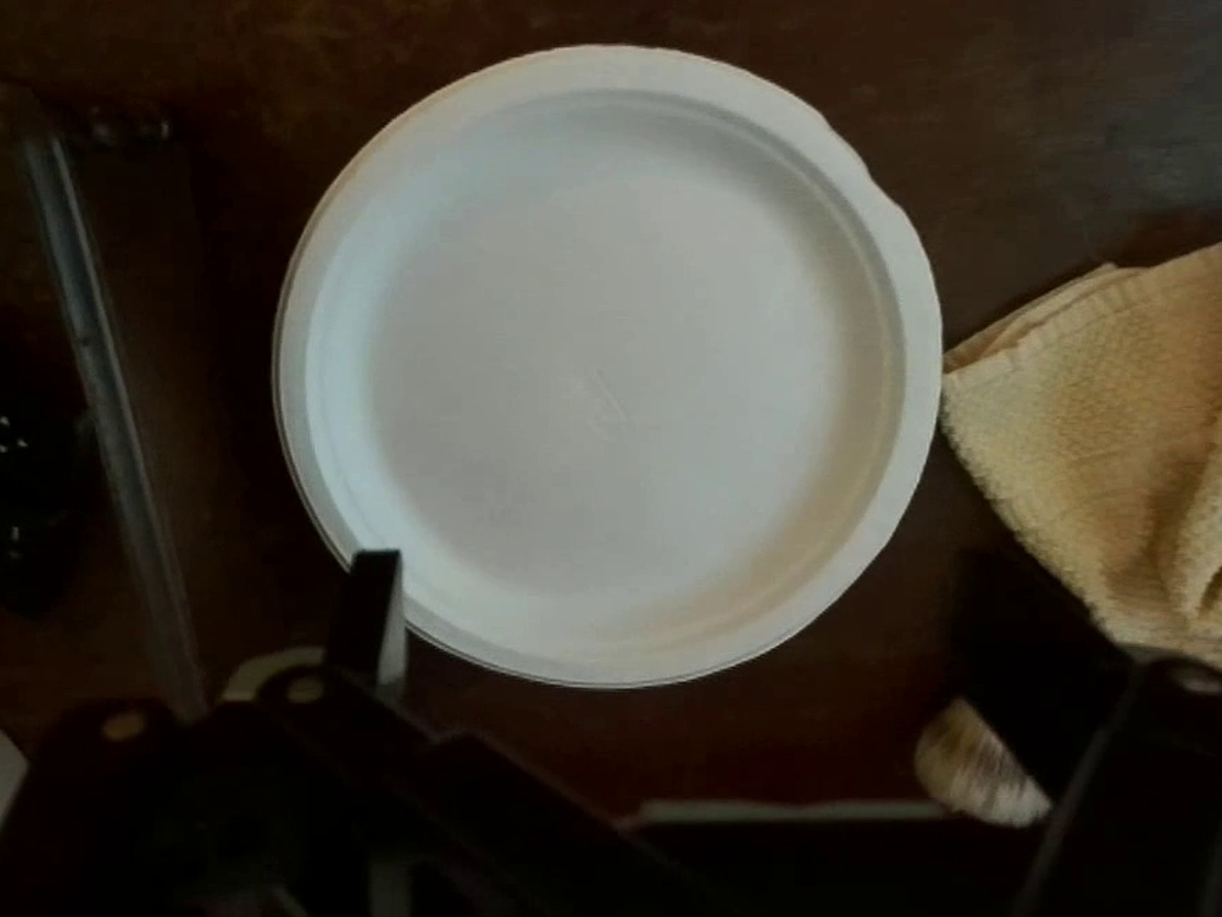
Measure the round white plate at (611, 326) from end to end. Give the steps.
Actual size ~ 25.3 cm
Edges: (276, 366), (938, 366)
Size in the image = 938 - 276 = 662 px
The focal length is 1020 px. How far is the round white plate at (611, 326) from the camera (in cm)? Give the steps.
Distance = focal length * actual size / size in the image = 1020 * 25.3 / 662 = 39.0 cm
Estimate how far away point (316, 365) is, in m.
0.403
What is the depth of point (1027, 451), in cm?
40.1
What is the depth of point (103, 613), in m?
0.340
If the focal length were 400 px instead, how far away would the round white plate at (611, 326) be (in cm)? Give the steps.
Distance = focal length * actual size / size in the image = 400 * 25.3 / 662 = 15.3 cm
